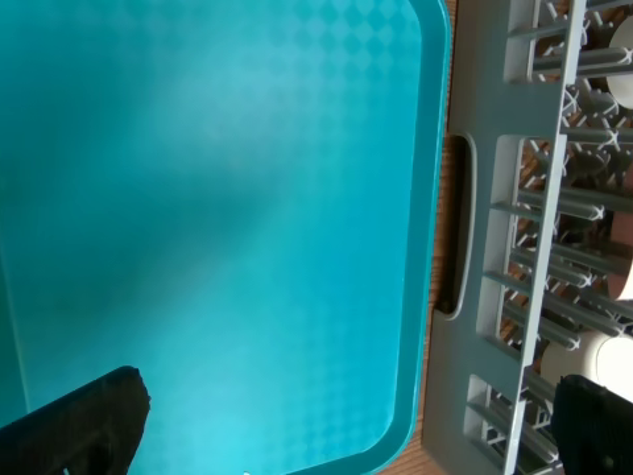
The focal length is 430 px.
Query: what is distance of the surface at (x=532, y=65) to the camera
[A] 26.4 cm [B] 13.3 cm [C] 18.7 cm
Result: [A] 26.4 cm
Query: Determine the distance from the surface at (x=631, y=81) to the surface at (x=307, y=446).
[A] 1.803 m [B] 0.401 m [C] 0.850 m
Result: [B] 0.401 m
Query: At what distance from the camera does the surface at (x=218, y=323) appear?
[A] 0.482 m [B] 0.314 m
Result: [B] 0.314 m
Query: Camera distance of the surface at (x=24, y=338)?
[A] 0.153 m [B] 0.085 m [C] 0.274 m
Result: [C] 0.274 m
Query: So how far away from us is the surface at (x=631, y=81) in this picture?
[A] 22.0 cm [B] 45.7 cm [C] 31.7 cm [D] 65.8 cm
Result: [C] 31.7 cm
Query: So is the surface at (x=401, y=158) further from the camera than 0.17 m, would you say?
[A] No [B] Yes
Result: [B] Yes
